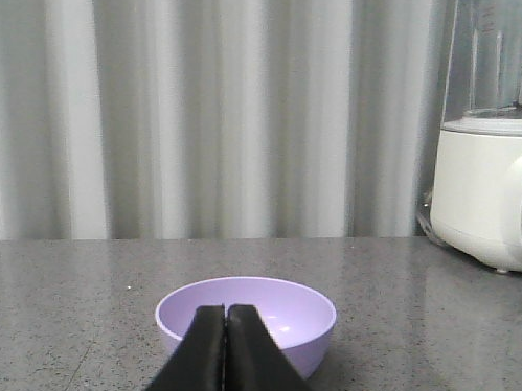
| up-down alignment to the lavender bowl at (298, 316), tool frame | down 16 centimetres |
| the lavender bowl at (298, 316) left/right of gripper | right |
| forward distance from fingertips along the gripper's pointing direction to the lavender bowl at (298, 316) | 26 centimetres |
